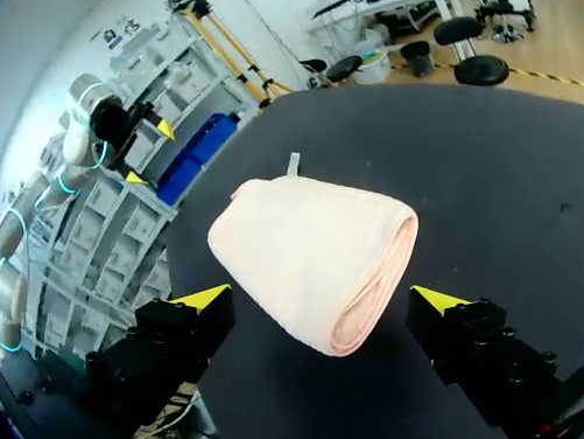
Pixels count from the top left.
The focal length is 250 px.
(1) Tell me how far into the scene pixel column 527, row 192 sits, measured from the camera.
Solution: Maybe 6.5 in.
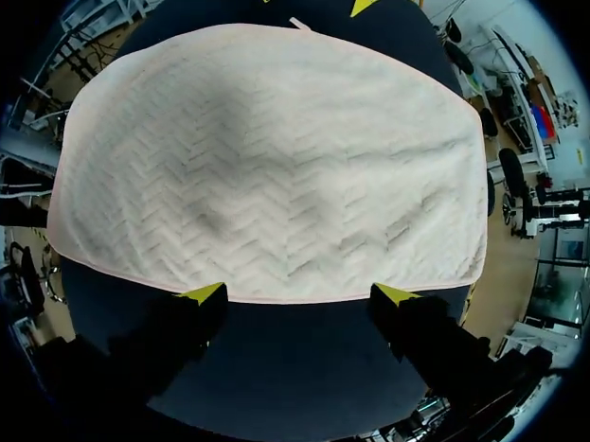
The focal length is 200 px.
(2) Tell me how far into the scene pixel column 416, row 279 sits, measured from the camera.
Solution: Maybe 7.6 in.
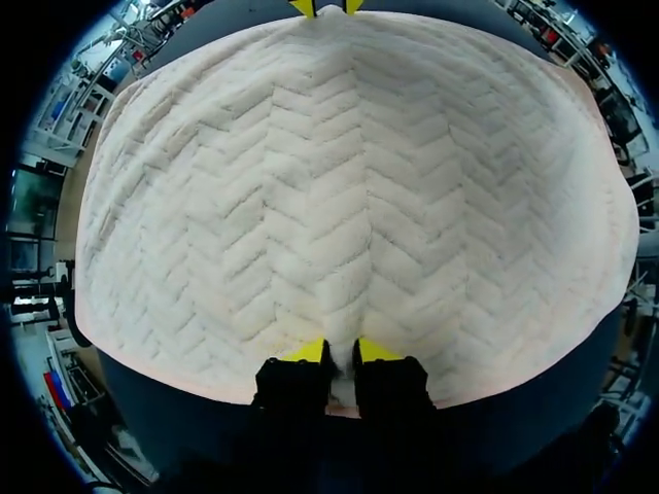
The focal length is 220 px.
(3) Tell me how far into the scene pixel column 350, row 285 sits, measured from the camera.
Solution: Maybe 4.3 in.
